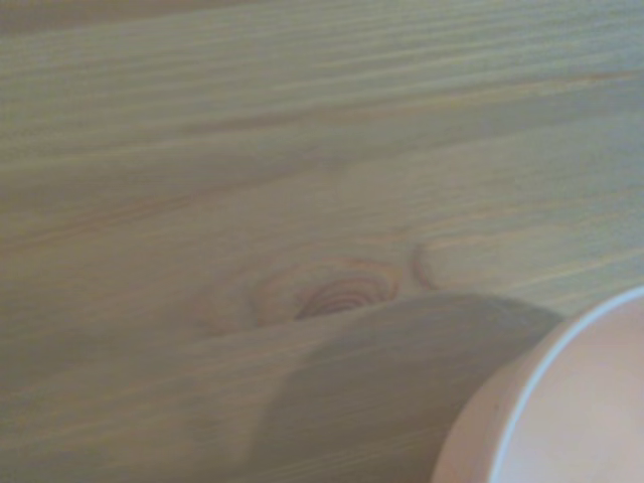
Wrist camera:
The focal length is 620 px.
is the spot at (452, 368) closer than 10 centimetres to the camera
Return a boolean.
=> False
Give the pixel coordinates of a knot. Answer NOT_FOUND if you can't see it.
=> (336, 292)
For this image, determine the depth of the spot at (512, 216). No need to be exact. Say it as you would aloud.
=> Twenty-one centimetres.
